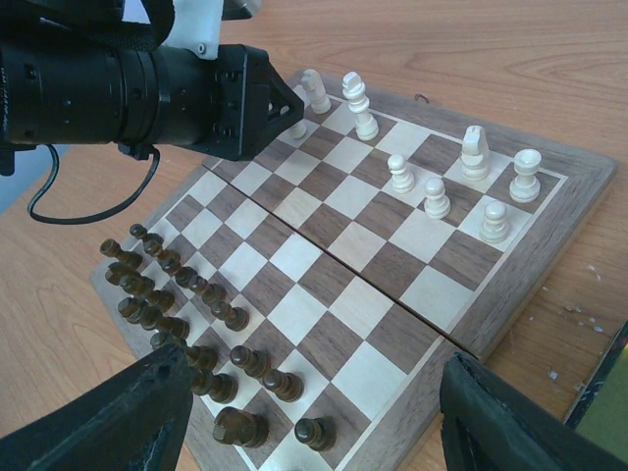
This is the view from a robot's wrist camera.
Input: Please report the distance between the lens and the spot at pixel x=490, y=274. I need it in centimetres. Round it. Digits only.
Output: 21
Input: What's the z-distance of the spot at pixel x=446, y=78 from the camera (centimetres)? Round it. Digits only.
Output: 34
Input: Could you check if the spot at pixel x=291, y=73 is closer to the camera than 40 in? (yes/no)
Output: yes
